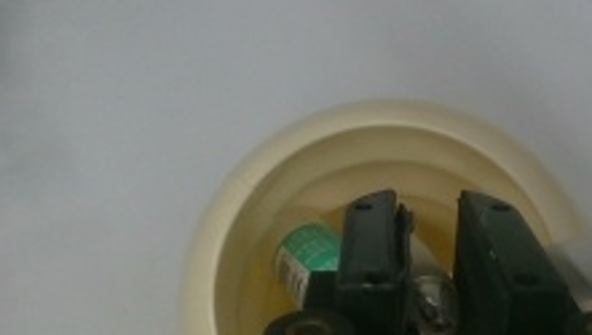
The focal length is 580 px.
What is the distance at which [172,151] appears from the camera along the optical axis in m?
0.26

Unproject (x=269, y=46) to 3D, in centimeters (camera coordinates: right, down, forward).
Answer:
(-1.1, -5.4, 27.4)

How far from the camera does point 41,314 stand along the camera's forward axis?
24.7cm

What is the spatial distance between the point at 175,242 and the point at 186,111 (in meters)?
0.06

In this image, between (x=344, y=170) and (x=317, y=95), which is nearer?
(x=344, y=170)

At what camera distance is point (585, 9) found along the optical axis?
9.91 inches

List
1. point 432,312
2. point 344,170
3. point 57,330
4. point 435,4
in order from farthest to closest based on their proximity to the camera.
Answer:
1. point 435,4
2. point 57,330
3. point 344,170
4. point 432,312

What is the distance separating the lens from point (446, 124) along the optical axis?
0.14 m

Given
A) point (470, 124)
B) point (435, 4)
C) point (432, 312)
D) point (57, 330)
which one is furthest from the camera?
point (435, 4)

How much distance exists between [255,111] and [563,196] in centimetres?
15.7

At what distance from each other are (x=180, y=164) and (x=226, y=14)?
0.08 m

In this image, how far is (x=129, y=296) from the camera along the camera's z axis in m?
0.24

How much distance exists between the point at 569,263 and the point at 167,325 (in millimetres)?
182

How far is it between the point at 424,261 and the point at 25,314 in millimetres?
201

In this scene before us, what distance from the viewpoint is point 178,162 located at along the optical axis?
0.26m

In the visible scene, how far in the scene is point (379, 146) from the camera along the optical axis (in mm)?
153

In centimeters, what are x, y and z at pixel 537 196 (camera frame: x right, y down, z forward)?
(5.6, 0.7, 12.9)

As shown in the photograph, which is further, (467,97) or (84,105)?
(84,105)

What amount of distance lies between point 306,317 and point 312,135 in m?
0.08

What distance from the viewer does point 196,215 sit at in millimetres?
250

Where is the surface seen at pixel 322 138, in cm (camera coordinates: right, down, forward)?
(0.7, -0.7, 14.5)

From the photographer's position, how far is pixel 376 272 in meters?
0.08
